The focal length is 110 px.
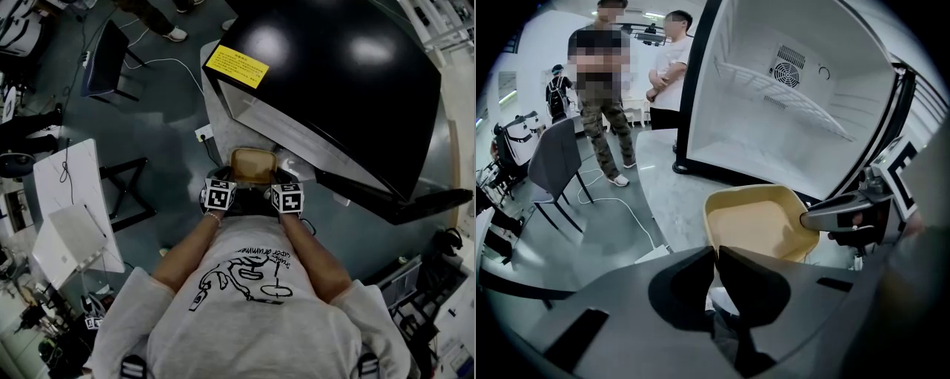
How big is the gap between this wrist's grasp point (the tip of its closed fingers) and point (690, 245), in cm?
6.1

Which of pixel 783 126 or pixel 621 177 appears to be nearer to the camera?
pixel 783 126

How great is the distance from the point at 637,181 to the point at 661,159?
112.1 cm

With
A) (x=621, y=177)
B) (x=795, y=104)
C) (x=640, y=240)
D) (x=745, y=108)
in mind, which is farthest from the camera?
(x=621, y=177)

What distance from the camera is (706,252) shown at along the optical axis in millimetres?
93

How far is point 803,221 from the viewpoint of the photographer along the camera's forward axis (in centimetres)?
14.2

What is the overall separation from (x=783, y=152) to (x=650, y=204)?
438 millimetres

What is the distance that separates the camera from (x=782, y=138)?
0.333m

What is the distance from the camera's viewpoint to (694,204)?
198 mm

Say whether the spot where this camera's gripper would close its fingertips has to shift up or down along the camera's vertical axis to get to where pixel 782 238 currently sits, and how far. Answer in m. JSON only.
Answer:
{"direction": "down", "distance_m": 0.023}

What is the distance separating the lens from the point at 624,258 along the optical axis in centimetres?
61.0

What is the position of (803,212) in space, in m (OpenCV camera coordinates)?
(0.143, 0.034, 0.151)

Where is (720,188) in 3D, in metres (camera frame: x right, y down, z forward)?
(0.011, -0.006, 0.244)

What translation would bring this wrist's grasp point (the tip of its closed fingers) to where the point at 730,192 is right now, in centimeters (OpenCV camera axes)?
(1.5, -5.2, 4.6)

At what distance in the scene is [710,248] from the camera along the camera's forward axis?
0.101 meters

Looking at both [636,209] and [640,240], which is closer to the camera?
[640,240]

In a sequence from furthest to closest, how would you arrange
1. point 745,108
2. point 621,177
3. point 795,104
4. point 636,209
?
point 621,177 > point 636,209 > point 745,108 > point 795,104

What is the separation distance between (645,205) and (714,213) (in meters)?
1.028

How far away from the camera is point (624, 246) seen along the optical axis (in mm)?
661

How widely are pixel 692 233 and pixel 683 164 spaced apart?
0.138 metres

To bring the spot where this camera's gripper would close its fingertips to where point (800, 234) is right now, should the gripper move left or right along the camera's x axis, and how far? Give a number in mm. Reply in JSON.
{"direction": "right", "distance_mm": 131}

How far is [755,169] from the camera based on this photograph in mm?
230

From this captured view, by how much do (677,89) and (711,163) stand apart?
2.574 ft

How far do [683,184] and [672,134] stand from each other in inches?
11.92

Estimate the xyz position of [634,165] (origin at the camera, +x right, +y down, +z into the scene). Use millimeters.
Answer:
(-1064, -340, 1264)

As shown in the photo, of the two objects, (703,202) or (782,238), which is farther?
(703,202)

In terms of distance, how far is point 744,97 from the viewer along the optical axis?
0.895 feet
